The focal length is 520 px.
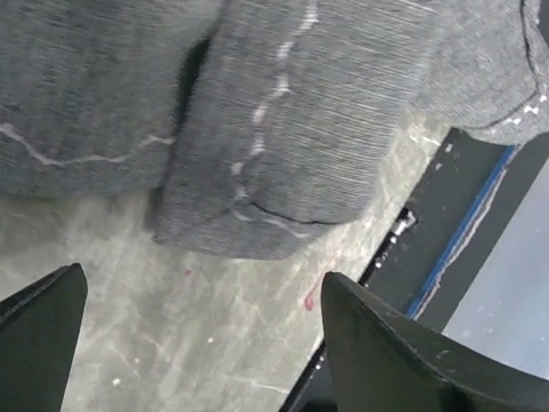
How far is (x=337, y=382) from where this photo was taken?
130mm

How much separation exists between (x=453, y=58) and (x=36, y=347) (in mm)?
211

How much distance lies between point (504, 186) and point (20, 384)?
316 millimetres

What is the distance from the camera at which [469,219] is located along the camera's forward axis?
33.1cm

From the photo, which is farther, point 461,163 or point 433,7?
point 461,163

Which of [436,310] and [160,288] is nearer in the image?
[160,288]

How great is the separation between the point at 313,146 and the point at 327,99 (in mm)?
15

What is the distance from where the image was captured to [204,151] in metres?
0.160

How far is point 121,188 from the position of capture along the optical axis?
161mm

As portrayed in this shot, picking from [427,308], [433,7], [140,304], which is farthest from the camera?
[427,308]

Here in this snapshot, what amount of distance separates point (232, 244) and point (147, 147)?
0.157 feet

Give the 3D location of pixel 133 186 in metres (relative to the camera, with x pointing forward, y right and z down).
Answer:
(0.163, -0.045, -0.006)

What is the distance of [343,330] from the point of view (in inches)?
4.95

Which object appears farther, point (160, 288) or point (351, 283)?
point (160, 288)

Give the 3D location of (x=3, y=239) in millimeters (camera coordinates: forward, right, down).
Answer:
(145, -79, 10)

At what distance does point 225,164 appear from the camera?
162mm

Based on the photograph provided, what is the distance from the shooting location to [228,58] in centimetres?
14.6

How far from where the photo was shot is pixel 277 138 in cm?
16.0

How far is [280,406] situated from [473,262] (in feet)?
0.545

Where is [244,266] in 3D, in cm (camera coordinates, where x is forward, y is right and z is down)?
(21.9, -1.3, 2.5)

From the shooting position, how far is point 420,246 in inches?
12.17

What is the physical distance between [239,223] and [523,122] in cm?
18.0

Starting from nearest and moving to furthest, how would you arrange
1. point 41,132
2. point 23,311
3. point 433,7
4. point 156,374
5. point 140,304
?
point 23,311 → point 41,132 → point 433,7 → point 140,304 → point 156,374
